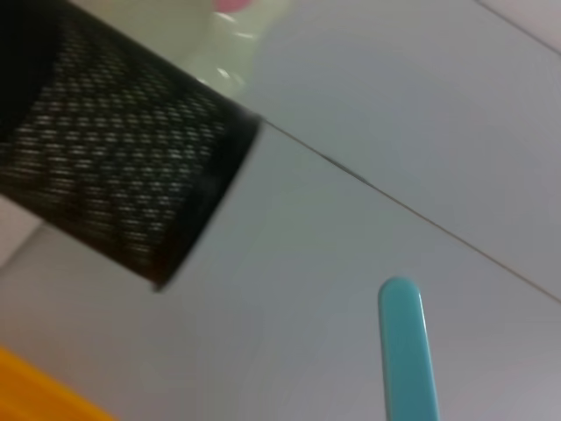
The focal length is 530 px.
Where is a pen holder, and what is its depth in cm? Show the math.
Pixel: (113, 167)
Endpoints: (39, 217), (143, 47)
Size in pixels = √((143 − 39)² + (217 − 47)²) = 199 px
Real size ≈ 7.4 cm
Depth = focal length × real size ÷ size in pixels = 530 × 7.4 ÷ 199 = 19.7 cm
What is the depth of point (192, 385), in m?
0.354
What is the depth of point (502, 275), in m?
0.514
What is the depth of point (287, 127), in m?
0.508
